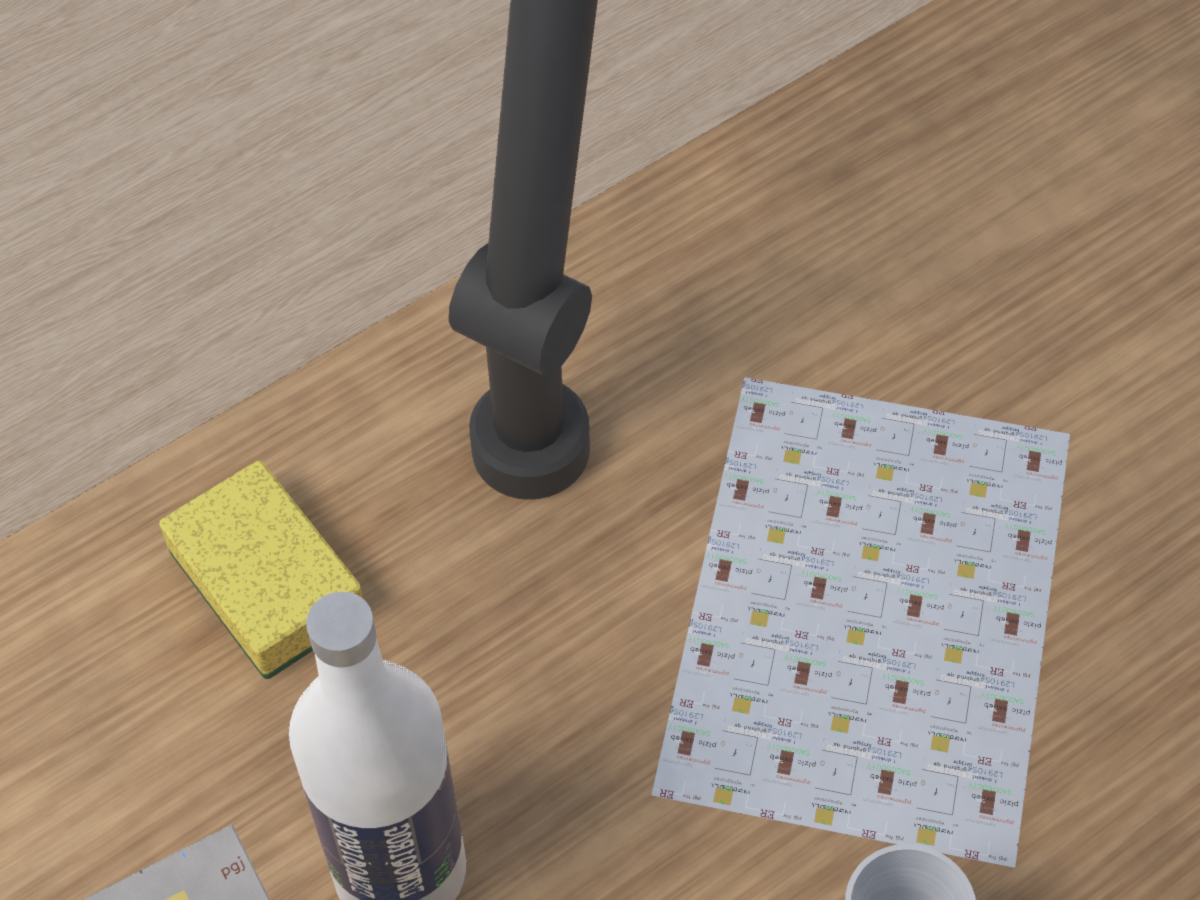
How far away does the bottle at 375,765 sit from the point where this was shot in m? Approximately 1.06 m.
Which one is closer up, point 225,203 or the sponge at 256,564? Closer: the sponge at 256,564
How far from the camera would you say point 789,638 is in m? Somewhere near 1.32 m.
